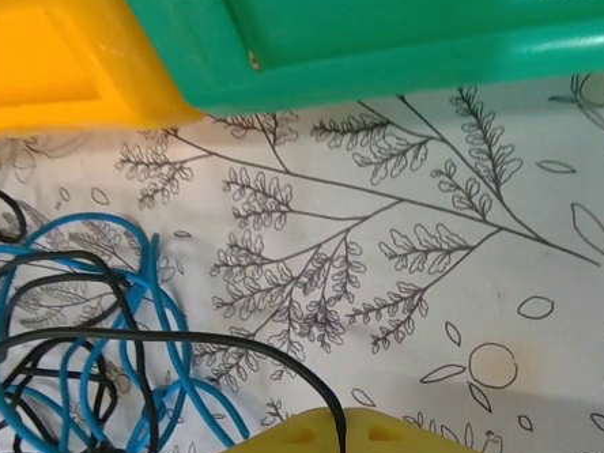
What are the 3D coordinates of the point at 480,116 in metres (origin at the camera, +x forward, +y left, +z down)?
(0.102, -0.035, -0.021)

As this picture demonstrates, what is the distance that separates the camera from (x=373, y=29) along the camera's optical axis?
0.07 metres

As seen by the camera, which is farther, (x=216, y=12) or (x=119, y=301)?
(x=119, y=301)

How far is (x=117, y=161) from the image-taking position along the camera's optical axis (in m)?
0.14

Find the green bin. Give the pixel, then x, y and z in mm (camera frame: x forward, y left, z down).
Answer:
(440, 15), at (69, -18, -28)

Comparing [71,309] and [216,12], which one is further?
[71,309]

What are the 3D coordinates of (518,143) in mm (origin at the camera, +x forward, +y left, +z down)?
(98, -41, -16)

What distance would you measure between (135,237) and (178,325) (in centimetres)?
2.6

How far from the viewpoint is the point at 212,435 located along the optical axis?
0.417 ft

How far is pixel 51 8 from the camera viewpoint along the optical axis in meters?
0.09

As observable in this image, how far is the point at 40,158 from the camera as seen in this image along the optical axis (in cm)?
15.6

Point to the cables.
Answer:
(45, 355)

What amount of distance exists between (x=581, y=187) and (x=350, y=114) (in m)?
0.05

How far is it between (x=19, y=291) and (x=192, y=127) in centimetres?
7.2

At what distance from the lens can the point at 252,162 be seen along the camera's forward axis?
12.4cm

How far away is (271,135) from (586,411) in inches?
3.35

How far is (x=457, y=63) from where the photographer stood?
71mm

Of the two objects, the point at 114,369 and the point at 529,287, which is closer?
the point at 529,287

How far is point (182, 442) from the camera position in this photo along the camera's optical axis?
0.429ft
